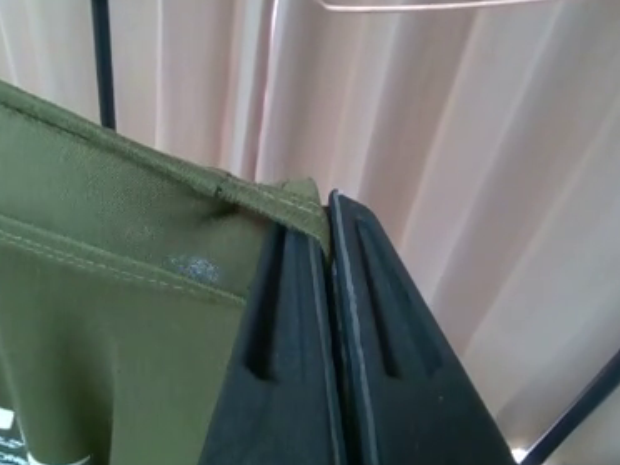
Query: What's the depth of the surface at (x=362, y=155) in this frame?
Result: 88.2 centimeters.
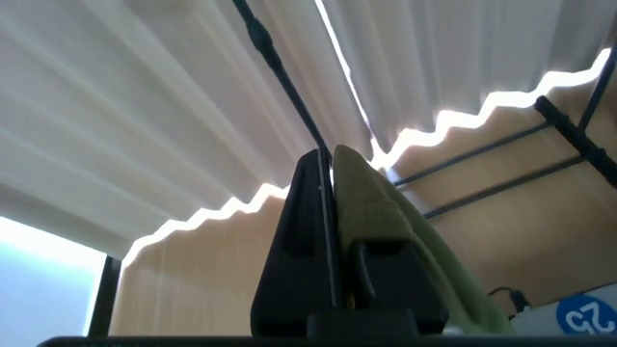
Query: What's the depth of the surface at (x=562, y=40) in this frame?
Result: 100.4 centimeters.
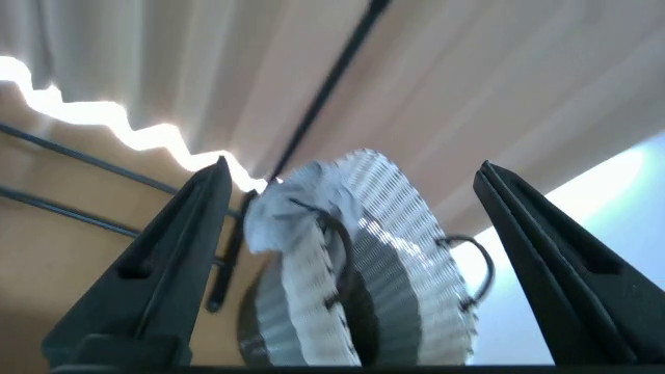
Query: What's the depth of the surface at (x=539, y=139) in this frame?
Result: 91.9 centimeters.
